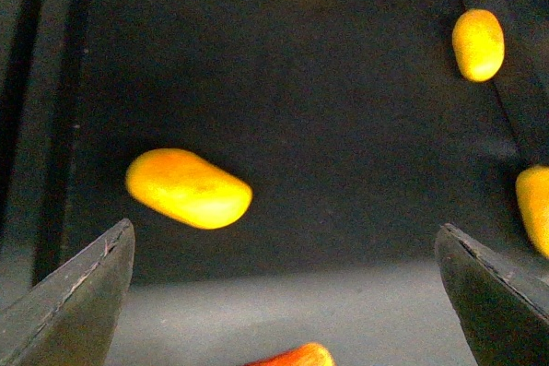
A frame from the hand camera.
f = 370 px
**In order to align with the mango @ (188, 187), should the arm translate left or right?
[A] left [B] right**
[A] left

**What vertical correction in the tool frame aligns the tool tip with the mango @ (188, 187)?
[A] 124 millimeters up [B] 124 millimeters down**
[B] 124 millimeters down

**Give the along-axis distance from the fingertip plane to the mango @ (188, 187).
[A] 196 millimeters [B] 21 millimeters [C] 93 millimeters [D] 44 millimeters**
[A] 196 millimeters

